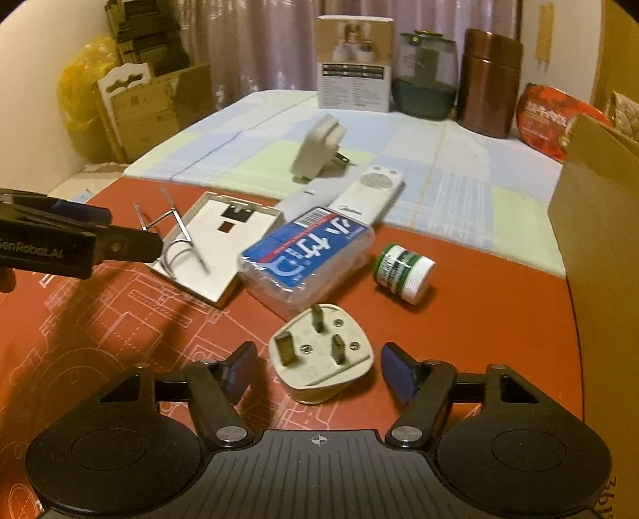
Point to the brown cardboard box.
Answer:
(599, 239)

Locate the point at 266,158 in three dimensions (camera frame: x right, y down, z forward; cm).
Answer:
(-6.4, -14.9, 35.3)

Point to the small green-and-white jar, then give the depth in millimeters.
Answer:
[403,272], 178 millimeters

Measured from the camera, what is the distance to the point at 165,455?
1.83 inches

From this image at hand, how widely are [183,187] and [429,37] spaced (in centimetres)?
45.5

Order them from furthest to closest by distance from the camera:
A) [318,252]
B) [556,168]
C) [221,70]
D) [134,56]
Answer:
[221,70] > [134,56] > [556,168] > [318,252]

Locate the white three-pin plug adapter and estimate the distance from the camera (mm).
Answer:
(321, 353), 148 mm

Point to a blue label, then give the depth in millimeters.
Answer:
(307, 257), 182 millimeters

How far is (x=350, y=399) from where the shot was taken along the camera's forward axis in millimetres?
150

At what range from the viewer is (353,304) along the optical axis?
195 mm

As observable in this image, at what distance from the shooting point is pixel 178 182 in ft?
1.085

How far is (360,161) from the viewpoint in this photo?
13.21 inches

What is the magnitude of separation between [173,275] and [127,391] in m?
0.154

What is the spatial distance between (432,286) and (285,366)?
119 millimetres

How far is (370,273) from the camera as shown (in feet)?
0.700

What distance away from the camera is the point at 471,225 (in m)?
0.246

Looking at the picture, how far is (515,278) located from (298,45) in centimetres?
153.8

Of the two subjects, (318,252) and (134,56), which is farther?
(134,56)

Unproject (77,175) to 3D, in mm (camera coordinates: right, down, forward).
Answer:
(-1248, -528, 1119)

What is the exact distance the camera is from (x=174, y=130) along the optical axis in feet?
3.117

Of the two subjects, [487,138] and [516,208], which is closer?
[516,208]
